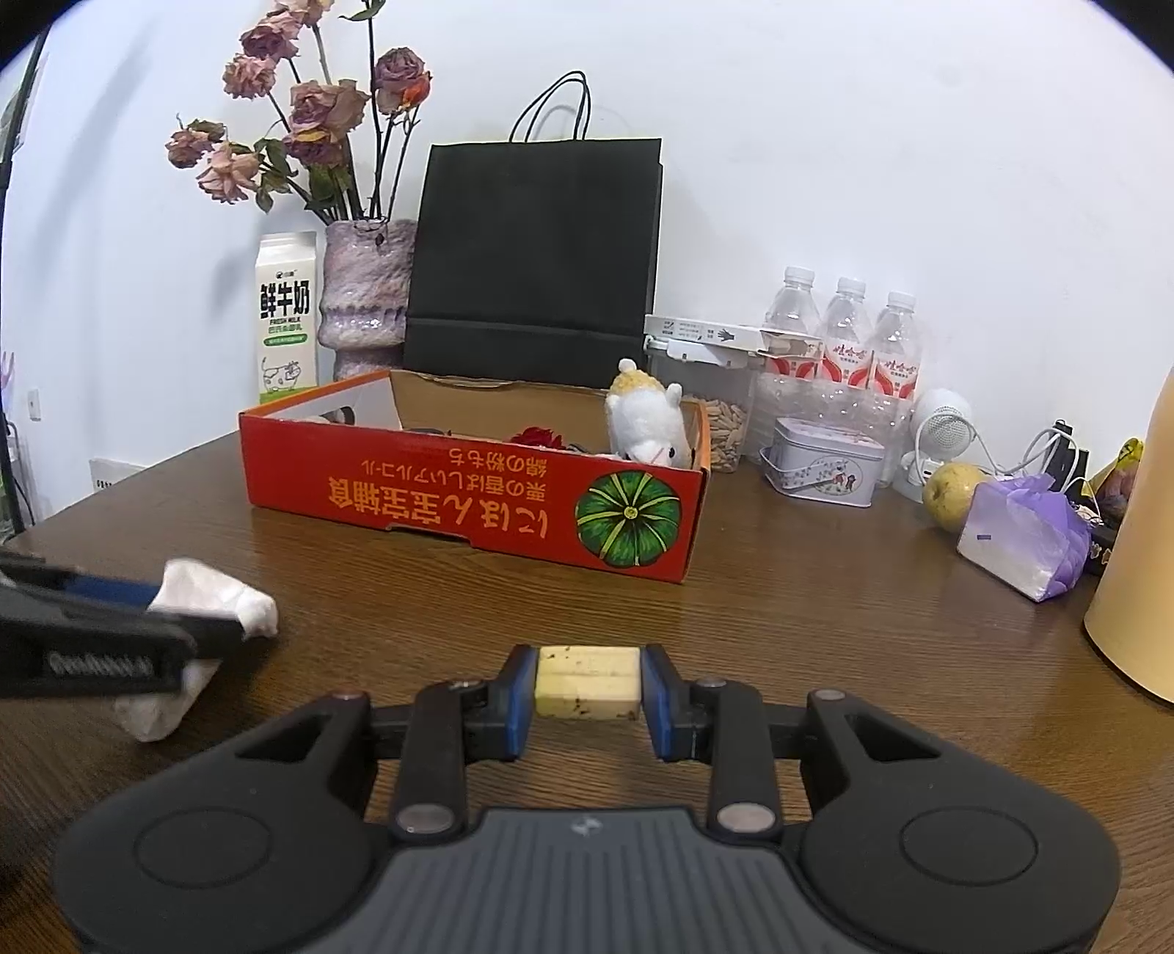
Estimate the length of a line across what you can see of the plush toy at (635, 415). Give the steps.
Physical span ≈ 4.7 cm
Opposite edges: (607, 420), (680, 409)
Span in pixels = √((680 - 607)² + (420 - 409)²) = 74 px
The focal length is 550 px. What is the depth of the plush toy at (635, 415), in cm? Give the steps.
Distance = focal length × physical span / span in pixels = 550 × 4.7 / 74 = 34.9 cm
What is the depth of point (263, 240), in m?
0.481
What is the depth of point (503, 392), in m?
0.519
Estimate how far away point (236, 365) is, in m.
0.711
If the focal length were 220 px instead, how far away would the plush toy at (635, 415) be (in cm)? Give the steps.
Distance = focal length × physical span / span in pixels = 220 × 4.7 / 74 = 14.0 cm
